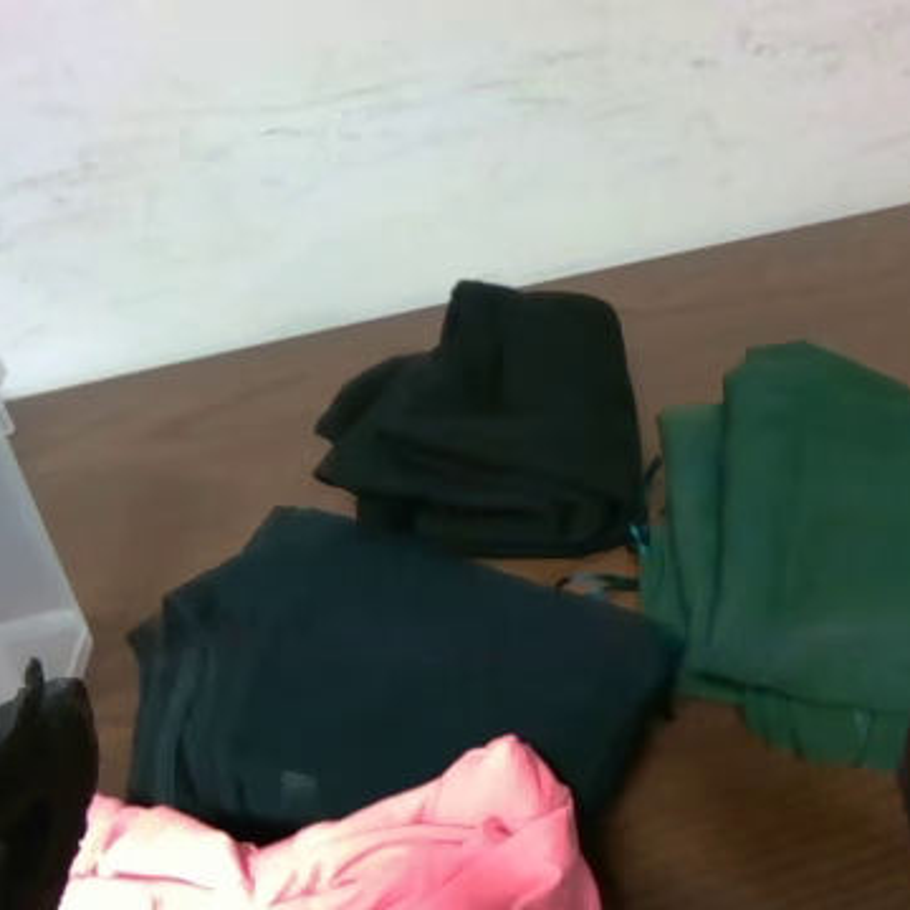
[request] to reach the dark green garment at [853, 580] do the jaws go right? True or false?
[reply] True
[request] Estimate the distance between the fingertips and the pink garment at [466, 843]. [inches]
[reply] ~5.1 inches
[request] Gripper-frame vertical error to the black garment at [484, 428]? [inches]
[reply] 2.7 inches down
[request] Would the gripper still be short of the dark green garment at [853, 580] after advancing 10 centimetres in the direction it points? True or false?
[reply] True
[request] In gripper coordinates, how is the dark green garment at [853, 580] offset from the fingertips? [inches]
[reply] 4.5 inches to the right, 3.0 inches down, 5.9 inches forward
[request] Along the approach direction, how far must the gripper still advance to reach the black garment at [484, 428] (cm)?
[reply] ~25.6 centimetres
